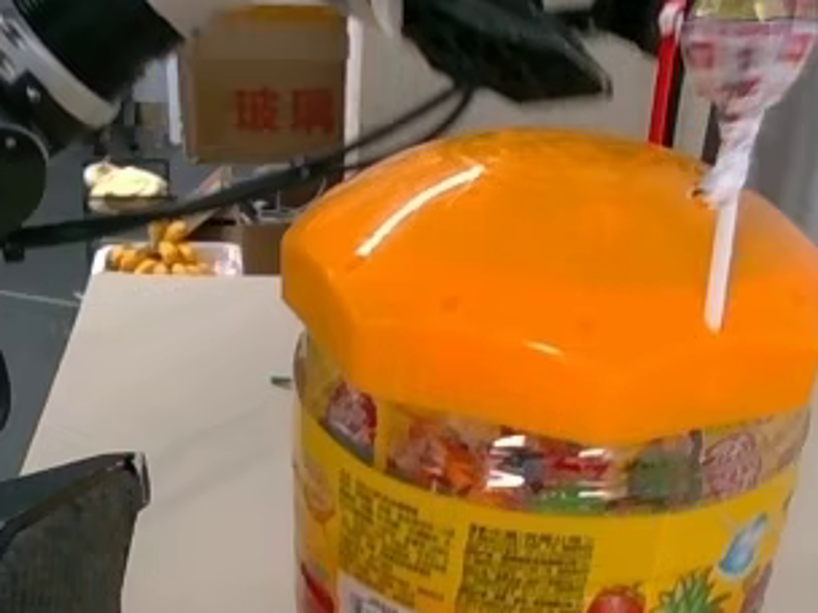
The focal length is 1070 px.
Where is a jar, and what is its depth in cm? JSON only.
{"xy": [550, 506], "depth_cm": 22.0}
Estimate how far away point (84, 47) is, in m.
0.37
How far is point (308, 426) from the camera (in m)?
0.25
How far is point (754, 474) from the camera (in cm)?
23.4
